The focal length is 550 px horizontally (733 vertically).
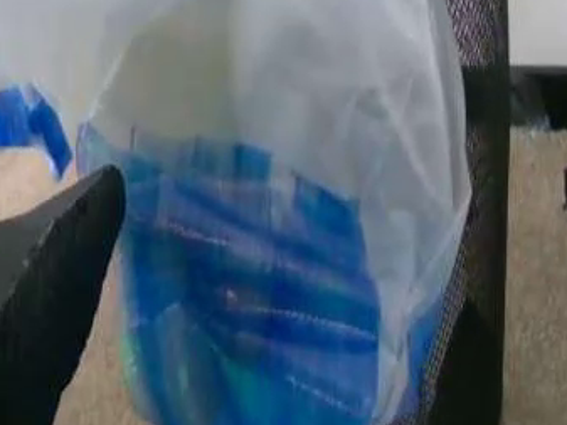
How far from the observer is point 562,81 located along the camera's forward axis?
0.51 meters

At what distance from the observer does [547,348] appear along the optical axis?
1.248 ft

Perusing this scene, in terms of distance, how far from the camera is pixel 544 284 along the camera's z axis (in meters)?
0.42

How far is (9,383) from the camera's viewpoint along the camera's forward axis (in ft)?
0.27

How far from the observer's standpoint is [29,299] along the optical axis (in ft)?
0.29

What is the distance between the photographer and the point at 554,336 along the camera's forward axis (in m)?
0.39

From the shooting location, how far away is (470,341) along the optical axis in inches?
11.75

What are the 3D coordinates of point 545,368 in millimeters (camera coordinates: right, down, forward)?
(179, 79, 370)

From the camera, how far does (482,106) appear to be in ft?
0.82

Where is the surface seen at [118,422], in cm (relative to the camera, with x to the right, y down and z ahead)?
(-13.4, 12.8, 45.0)

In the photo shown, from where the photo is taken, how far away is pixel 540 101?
1.734 ft

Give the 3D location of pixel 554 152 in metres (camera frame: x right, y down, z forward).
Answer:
(0.259, -0.043, 0.513)
